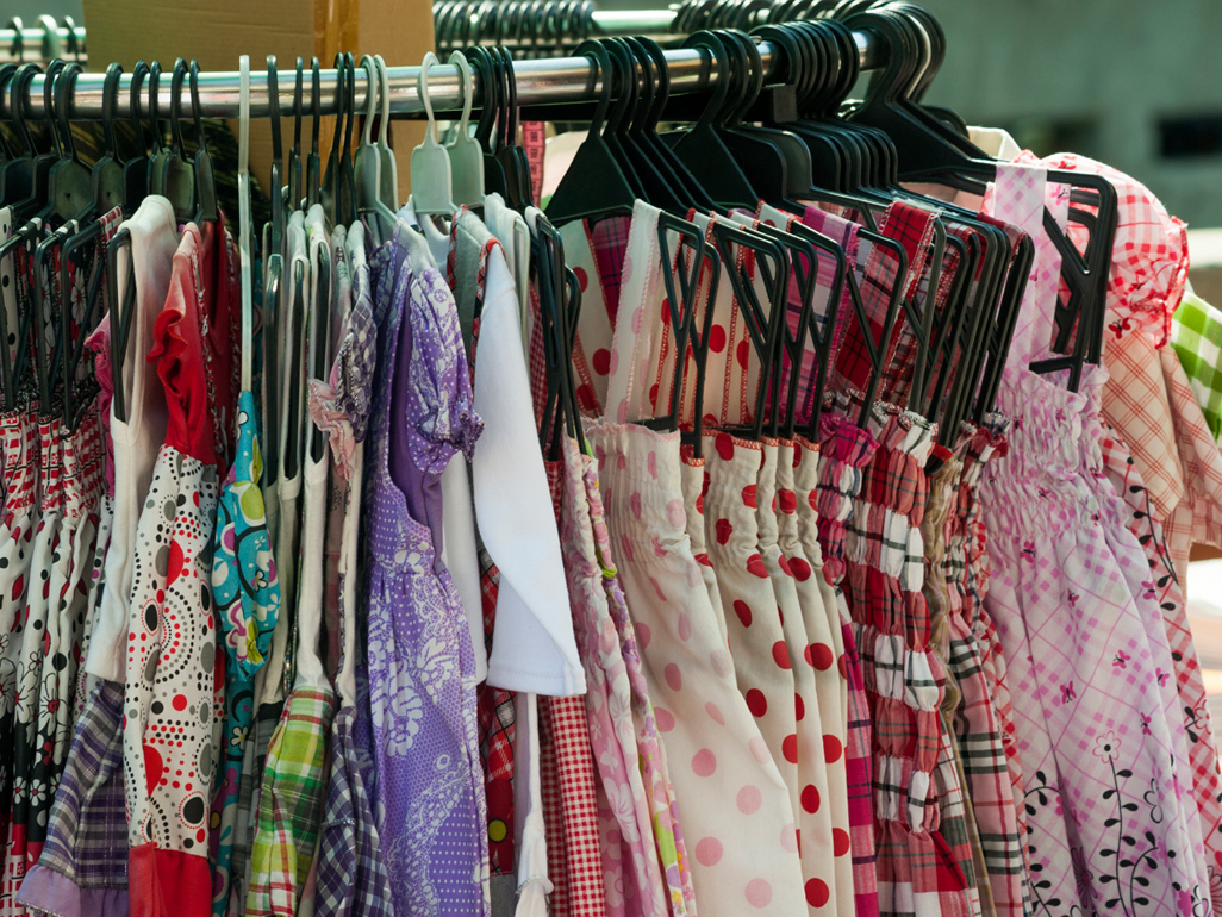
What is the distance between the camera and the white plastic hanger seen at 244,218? Around 94.9 centimetres.
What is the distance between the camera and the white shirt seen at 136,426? Around 89.7 centimetres.
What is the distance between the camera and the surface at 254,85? Around 99.3 centimetres.
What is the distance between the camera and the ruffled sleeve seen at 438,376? Around 86.9 centimetres.
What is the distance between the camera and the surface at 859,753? Around 99.9 centimetres.
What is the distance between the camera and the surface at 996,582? Around 111.7 centimetres.
